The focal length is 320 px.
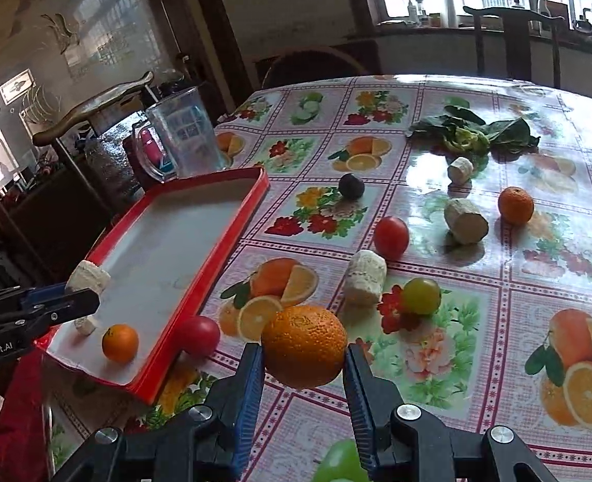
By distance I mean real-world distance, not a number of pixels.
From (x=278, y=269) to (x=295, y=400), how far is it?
4.95 inches

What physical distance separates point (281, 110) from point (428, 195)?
1.128 ft

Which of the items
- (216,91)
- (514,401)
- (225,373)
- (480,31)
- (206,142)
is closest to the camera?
(514,401)

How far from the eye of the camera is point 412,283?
205mm

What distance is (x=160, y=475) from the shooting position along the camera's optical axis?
47 millimetres

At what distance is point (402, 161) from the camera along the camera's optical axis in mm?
371

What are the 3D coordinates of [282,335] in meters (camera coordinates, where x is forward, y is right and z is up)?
(0.112, -0.005, -0.034)

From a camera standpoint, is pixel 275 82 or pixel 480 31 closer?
pixel 480 31

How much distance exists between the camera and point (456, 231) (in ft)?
0.788

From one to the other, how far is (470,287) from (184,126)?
0.393 meters

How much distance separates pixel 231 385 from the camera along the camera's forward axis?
0.279ft

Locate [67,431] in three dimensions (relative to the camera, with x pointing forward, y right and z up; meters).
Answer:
(0.192, -0.208, -0.164)

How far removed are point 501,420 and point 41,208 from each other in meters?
1.400

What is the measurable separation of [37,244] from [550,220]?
146.6 cm

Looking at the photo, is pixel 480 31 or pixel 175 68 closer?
pixel 480 31

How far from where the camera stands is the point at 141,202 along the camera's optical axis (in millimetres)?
442

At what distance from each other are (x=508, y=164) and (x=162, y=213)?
0.466m

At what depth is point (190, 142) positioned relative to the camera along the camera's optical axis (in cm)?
42.0

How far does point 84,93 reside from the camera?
1238 mm

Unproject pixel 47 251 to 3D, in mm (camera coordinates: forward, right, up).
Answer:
(1006, -1004, -16)

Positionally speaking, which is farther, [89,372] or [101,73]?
[101,73]

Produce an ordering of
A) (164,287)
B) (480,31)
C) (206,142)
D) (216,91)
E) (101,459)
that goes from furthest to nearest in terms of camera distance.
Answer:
1. (216,91)
2. (480,31)
3. (206,142)
4. (164,287)
5. (101,459)

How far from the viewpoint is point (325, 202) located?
13.65 inches
